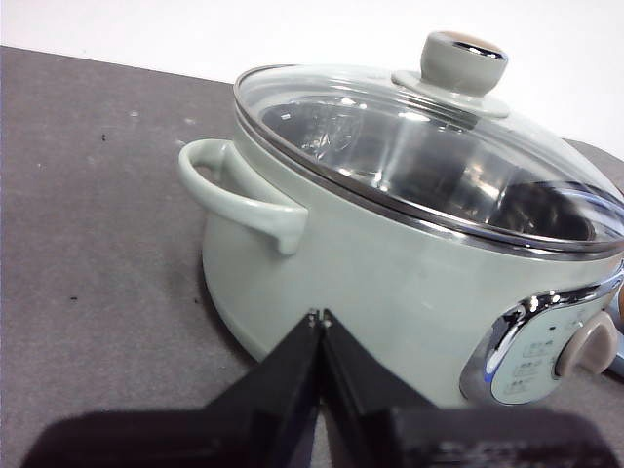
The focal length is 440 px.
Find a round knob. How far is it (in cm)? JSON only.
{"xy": [462, 63], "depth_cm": 23.1}
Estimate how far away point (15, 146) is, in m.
0.406
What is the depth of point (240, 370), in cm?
26.5
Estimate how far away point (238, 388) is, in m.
0.086
